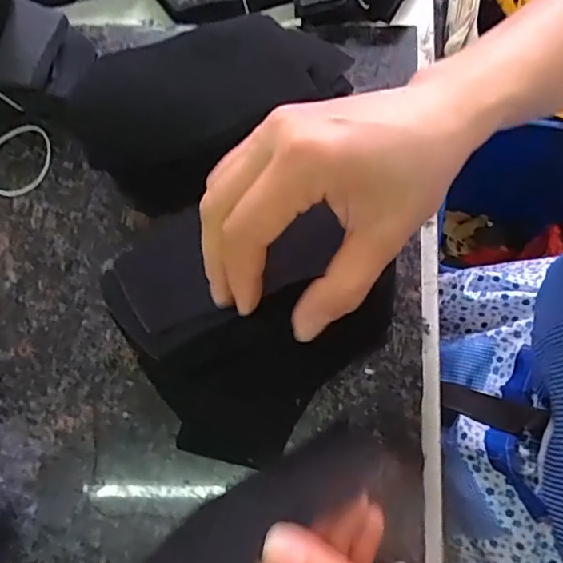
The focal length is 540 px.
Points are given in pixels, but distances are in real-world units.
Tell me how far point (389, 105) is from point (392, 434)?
21.0 centimetres

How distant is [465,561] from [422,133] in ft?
1.123

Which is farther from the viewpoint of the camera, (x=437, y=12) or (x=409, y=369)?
(x=437, y=12)

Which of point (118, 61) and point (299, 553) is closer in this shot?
point (299, 553)

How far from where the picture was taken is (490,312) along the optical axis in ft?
1.499

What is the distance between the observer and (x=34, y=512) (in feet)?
1.171

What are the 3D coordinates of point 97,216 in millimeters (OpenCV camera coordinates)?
(-140, -50, 423)

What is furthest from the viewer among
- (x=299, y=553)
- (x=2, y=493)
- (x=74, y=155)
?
(x=74, y=155)

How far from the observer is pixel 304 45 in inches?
15.61

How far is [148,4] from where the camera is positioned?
0.515 m

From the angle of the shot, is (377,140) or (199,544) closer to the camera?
(377,140)

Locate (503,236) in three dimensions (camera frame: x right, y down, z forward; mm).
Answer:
(424, -86, 1017)

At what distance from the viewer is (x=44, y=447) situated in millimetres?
370

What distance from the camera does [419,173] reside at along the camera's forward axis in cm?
23.7

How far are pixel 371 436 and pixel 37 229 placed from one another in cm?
29.2

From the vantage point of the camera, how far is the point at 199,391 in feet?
1.217

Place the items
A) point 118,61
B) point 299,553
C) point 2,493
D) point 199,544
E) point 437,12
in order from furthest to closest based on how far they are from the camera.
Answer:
point 437,12 → point 118,61 → point 2,493 → point 199,544 → point 299,553

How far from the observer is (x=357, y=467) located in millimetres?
344

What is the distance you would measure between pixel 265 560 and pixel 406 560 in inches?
5.68

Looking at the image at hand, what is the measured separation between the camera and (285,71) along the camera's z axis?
37.2 centimetres

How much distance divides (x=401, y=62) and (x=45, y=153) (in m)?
0.297

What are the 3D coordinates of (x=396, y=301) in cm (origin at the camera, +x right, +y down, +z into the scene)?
(8.2, 1.4, 38.0)

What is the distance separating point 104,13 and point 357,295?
417 millimetres
